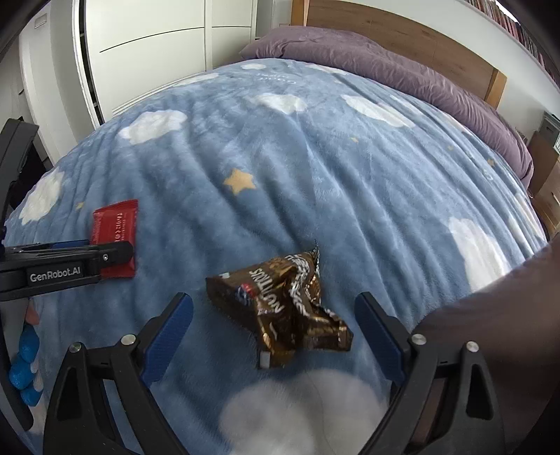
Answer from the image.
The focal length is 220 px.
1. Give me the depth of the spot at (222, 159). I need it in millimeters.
About 230 mm.
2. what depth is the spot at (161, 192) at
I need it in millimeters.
Depth: 199 mm.
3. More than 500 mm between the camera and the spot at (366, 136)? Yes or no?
No
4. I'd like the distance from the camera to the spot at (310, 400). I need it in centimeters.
Its depth is about 10 cm.
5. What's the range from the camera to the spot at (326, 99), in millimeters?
383 mm.
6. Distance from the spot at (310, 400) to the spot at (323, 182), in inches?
approx 8 in
